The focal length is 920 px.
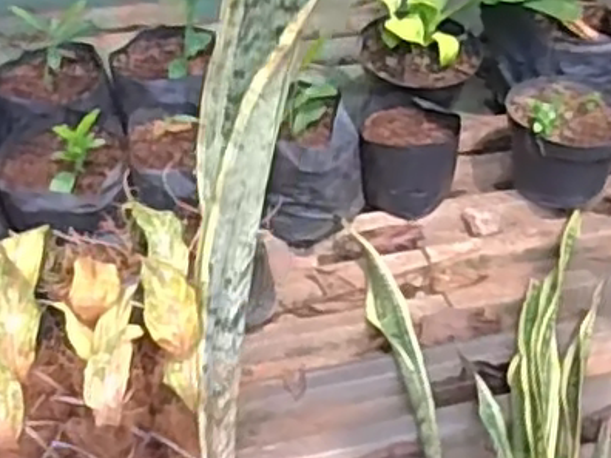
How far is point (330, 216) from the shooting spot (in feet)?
3.85

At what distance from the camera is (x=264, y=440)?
3.247 ft

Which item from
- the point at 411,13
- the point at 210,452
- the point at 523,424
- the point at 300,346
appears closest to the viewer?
the point at 210,452

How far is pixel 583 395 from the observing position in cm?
100.3

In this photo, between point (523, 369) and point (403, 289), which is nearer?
point (523, 369)

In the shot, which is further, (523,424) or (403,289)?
(403,289)

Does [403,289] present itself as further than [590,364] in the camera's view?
Yes

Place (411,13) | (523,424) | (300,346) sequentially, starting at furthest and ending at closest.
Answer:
1. (411,13)
2. (300,346)
3. (523,424)

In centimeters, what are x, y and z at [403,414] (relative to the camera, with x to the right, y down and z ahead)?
(10.9, 20.4, 100.9)

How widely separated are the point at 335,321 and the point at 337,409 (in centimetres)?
12.0

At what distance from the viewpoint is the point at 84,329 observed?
0.94 meters

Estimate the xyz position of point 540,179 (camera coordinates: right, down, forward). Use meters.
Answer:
(0.314, -0.066, 1.207)

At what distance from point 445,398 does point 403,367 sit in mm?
58

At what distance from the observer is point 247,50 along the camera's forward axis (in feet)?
1.06

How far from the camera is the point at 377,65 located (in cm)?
128.0

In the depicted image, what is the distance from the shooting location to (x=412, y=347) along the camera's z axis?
1.05 m

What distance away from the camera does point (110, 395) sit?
880mm

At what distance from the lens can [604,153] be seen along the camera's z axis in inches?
45.57

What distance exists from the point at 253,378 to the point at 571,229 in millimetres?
464

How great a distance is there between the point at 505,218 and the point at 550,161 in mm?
95

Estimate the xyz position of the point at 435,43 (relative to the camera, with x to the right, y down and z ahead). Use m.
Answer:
(0.183, -0.259, 1.277)

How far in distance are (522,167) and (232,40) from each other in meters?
0.95

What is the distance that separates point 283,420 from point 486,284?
31.6cm
